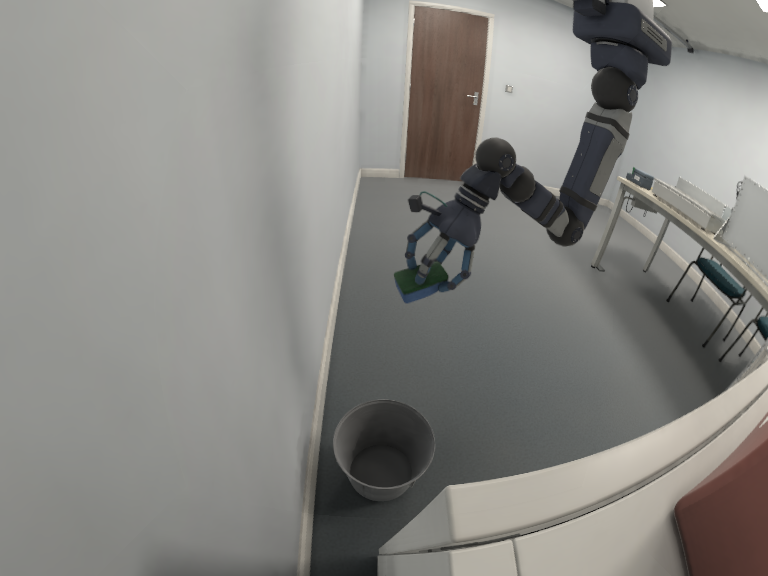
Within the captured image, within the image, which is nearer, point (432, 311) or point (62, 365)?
point (62, 365)

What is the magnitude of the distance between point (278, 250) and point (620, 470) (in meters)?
0.559

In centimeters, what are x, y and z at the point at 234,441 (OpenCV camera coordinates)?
(-19.7, 20.2, 31.4)

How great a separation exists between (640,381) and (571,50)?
3482mm

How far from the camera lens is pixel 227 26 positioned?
8.21 inches

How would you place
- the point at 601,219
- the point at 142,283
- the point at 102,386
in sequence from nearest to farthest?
the point at 102,386 → the point at 142,283 → the point at 601,219

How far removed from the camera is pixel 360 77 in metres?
2.376

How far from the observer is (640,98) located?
7.069ft

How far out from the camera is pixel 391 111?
2697 mm

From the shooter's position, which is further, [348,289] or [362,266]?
[362,266]

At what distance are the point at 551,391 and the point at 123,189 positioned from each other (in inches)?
52.62

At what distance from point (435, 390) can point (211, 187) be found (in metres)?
0.994

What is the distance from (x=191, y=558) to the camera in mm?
155

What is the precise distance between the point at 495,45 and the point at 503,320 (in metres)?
2.901

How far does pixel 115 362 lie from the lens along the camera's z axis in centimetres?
13.8

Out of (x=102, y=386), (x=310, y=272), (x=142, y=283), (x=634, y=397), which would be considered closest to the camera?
(x=102, y=386)

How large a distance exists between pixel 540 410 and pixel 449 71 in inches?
121.66

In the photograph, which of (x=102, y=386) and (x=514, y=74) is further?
(x=514, y=74)

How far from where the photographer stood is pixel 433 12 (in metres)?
1.995

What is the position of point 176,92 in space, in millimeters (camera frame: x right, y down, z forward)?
(-184, -173, 172)

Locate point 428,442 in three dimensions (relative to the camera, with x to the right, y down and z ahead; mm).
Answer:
(111, 384, 654)

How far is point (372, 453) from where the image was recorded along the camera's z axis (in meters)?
0.834

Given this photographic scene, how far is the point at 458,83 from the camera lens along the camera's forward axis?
2490 millimetres
